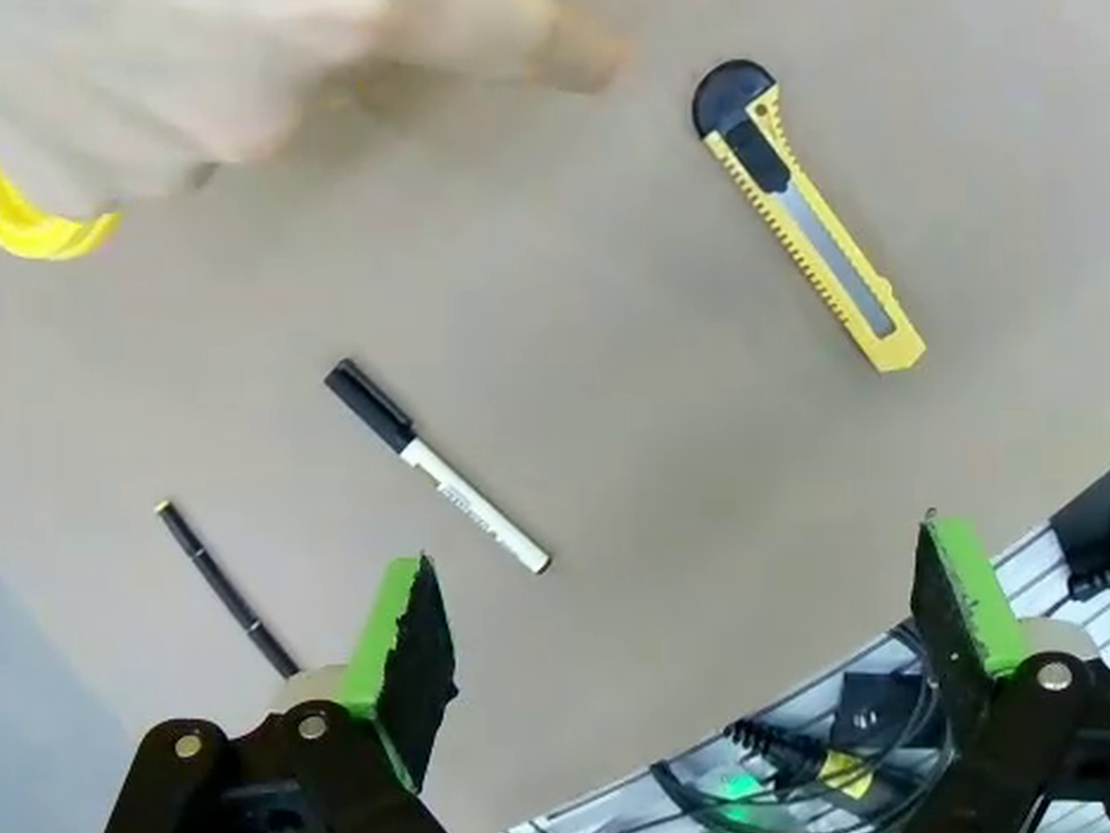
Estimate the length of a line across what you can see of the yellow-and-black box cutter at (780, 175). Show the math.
Actual span ~ 15.1 cm
Endpoints: (711, 70), (908, 366)
Span in the image = sqrt((908 - 711)**2 + (366 - 70)**2) = 356 px
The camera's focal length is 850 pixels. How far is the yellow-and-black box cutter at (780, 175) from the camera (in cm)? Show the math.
Distance from the camera = focal length * actual span / span in the image = 850 * 15.1 / 356 = 36.1 cm
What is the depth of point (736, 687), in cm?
41.2
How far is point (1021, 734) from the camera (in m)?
0.083
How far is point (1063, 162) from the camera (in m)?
0.335
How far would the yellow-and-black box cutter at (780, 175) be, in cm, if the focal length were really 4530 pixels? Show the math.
Distance from the camera = focal length * actual span / span in the image = 4530 * 15.1 / 356 = 192.1 cm
